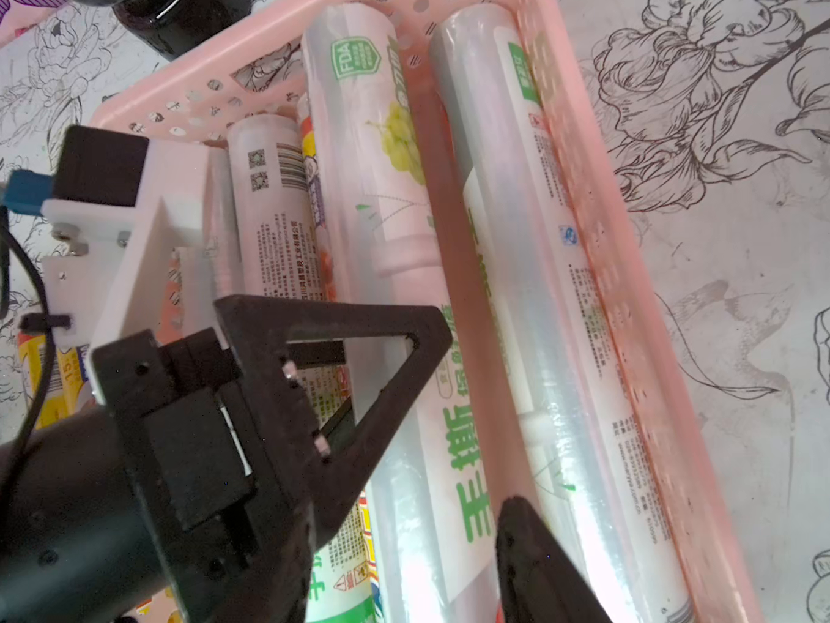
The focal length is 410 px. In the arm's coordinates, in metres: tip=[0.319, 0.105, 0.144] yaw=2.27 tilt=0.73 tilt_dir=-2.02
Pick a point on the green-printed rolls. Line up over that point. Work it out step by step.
Green-printed rolls: pixel (462, 437)
Where the gripper would land: (467, 469)
Error right in the image ≈ 0.000 m
Error up in the image ≈ 0.011 m
Image right, in the arm's axes = (cos(yaw), sin(yaw)) = (cos(2.27), sin(2.27)) = (-0.644, 0.765)
Image up, in the arm's axes = (-sin(yaw), cos(yaw)) = (-0.765, -0.644)
Move = error right · image right + error up · image up = 0.000 · (-0.644, 0.765) + 0.011 · (-0.765, -0.644) = (-0.008, -0.007) m
Goal = tip + move = (0.319, 0.105) + (-0.008, -0.007) = (0.311, 0.098) m
Distance to move = √((-0.008)² + (-0.007)²) = 0.011 m
Lined up before moving (within 0.02 m)? 0.011 < 0.02, so yes
